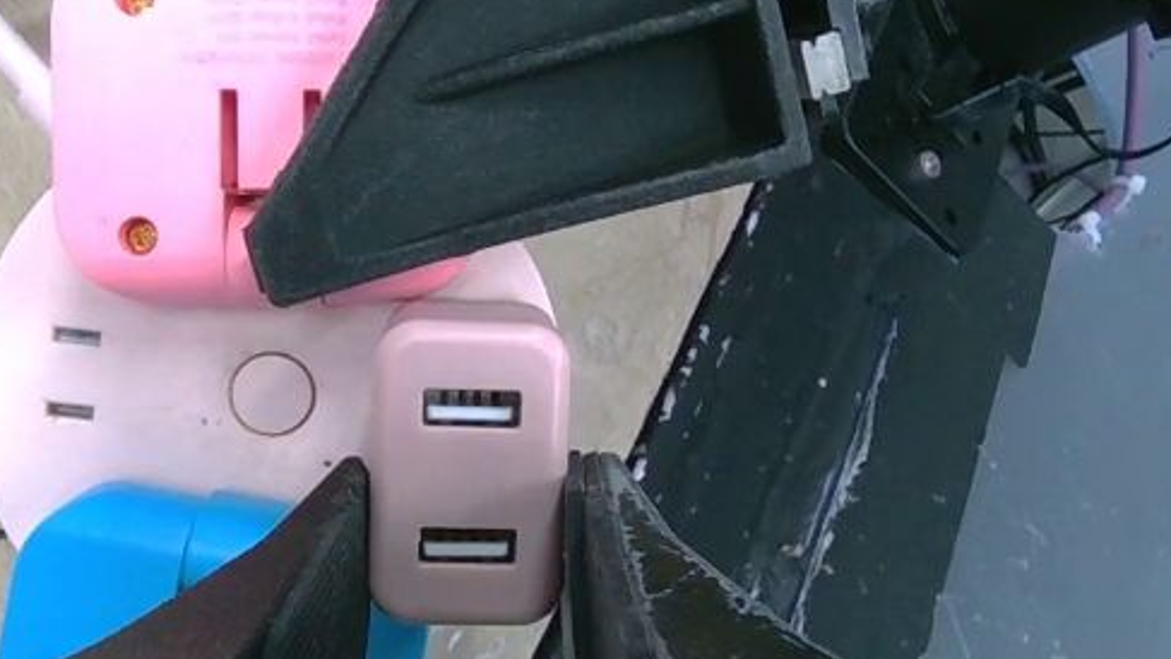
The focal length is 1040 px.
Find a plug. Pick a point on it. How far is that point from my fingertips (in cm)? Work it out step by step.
Where the fingertips would meet: at (484, 470), depth ≈ 14.8 cm
Plug: at (470, 405), depth ≈ 13.1 cm
Forward = object depth − fingertip depth = 13.1 − 14.8 = -1.7 cm
Right of the fingertips ≈ -0.1 cm
Down from the fingertips ≈ -1.1 cm
Total distance = √(forward² + right² + down²) = √((-1.7)² + (-0.1)² + (-1.1)²) = 2.0 cm
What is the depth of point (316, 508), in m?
0.123
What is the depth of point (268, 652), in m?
0.082
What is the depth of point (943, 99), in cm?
35.9
